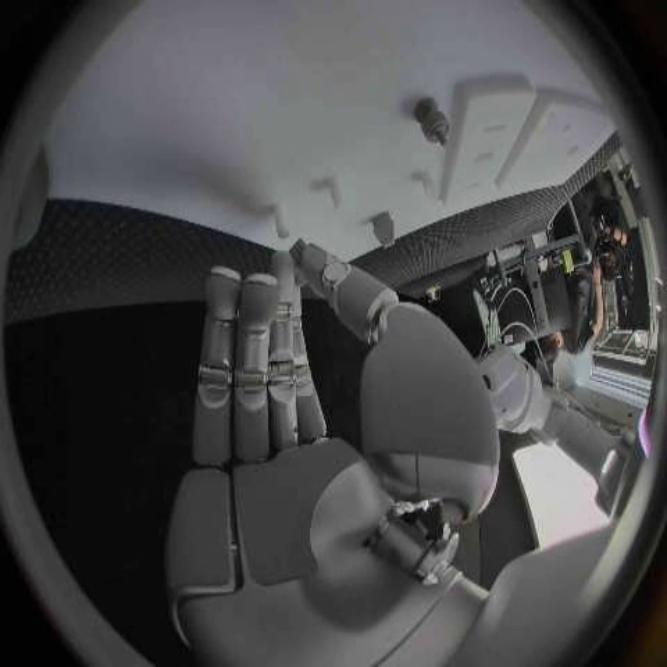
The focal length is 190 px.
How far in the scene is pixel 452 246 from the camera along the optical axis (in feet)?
1.083

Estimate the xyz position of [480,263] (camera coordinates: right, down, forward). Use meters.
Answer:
(0.999, -0.370, 0.965)

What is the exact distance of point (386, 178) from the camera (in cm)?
11.3

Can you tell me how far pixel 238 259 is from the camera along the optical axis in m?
0.161

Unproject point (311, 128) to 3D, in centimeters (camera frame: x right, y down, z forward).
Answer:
(-0.8, -7.7, 6.8)

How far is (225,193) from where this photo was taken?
0.282 ft

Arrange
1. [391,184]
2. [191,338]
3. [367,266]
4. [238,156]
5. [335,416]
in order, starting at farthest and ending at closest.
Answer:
[335,416] > [191,338] > [367,266] > [391,184] > [238,156]

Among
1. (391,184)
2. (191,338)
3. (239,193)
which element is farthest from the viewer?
(191,338)

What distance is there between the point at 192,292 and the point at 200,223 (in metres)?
0.113

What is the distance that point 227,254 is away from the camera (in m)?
0.147

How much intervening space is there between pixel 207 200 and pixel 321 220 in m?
0.090

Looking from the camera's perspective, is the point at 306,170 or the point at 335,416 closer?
the point at 306,170

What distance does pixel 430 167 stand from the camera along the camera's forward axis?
106mm

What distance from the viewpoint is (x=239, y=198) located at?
0.307 feet

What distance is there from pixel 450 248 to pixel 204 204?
0.427 meters

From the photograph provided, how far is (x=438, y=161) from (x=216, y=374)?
0.577 ft

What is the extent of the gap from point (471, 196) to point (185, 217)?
253mm

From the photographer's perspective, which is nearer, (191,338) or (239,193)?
(239,193)

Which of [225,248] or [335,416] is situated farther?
[335,416]

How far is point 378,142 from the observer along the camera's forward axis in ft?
0.271

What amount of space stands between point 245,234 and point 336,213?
74mm

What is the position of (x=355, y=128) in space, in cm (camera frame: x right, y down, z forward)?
(1.3, -8.2, 7.2)

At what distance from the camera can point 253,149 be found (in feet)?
0.225
